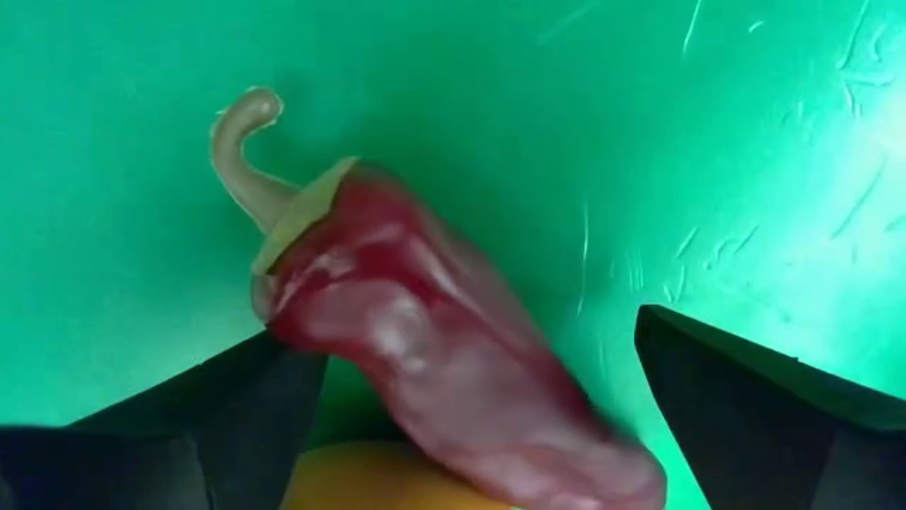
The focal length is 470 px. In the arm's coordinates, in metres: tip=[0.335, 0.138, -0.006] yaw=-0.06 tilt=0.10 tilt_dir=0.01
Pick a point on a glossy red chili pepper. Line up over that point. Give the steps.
Glossy red chili pepper: pixel (423, 340)
Going straight down, the gripper lands at: (495, 333)
Offset right in the picture ~ -0.018 m
Offset up in the picture ~ 0.015 m
Picture right, in the arm's axes = (cos(yaw), sin(yaw)) = (cos(-0.06), sin(-0.06)) = (0.998, -0.060)
Picture up, in the arm's axes = (-sin(yaw), cos(yaw)) = (0.060, 0.998)
Move = offset right * picture right + offset up * picture up = -0.018 * (0.998, -0.060) + 0.015 * (0.060, 0.998) = (-0.017, 0.016) m
New position = tip + move = (0.335, 0.138) + (-0.017, 0.016) = (0.318, 0.154) m
Distance to move = sqrt((-0.017)**2 + 0.016**2) = 0.023 m
Lined up before the move (within 0.02 m)? 0.023 >= 0.02, so no
